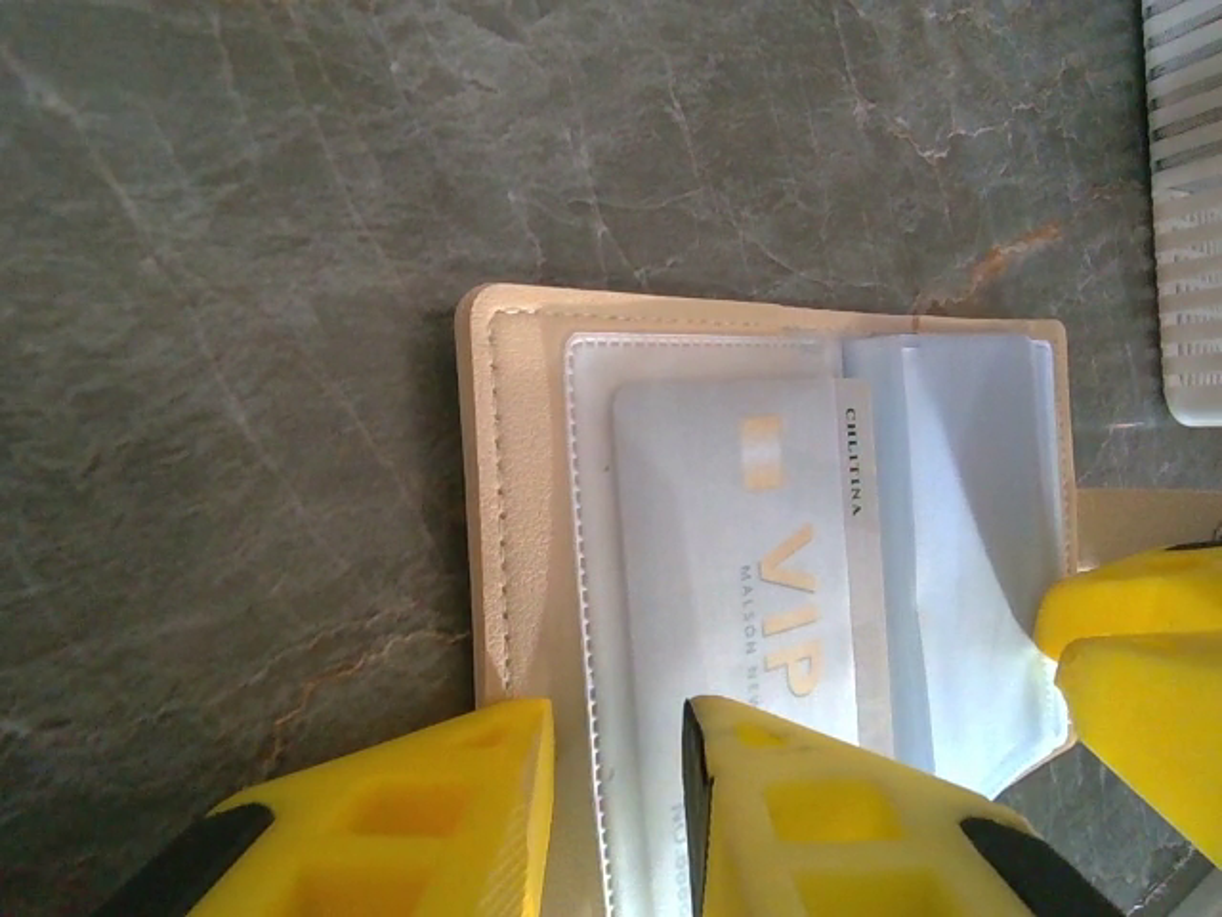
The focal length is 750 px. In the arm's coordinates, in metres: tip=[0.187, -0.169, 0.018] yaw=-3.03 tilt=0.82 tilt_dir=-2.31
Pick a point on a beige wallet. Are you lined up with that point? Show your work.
Beige wallet: at (516, 329)
Where the gripper would land if lowered straight down: (597, 733)
Gap right in the picture ≈ -0.011 m
Gap up in the picture ≈ 0.051 m
Picture right, in the arm's axes = (cos(yaw), sin(yaw)) = (cos(-3.03), sin(-3.03)) = (-0.994, -0.111)
Picture up, in the arm's axes = (-sin(yaw), cos(yaw)) = (0.111, -0.994)
Move = gap right × picture right + gap up × picture up = -0.011 × (-0.994, -0.111) + 0.051 × (0.111, -0.994) = (0.017, -0.049) m
New position = tip + move = (0.187, -0.169) + (0.017, -0.049) = (0.204, -0.218) m
Distance to move = √(0.017² + (-0.049)²) = 0.052 m
Lined up (within 0.02 m)? 0.052 ≥ 0.02, so no
